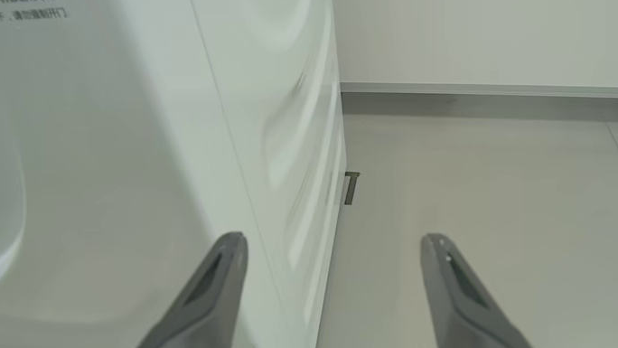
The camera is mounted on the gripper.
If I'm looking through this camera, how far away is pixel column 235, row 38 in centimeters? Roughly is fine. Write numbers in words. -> twenty-four centimetres
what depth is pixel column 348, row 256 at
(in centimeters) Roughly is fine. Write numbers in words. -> fifty-eight centimetres
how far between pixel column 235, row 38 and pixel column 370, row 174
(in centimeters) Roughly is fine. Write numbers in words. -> forty-nine centimetres
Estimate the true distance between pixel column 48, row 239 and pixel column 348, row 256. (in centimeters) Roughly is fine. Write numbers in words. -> forty centimetres
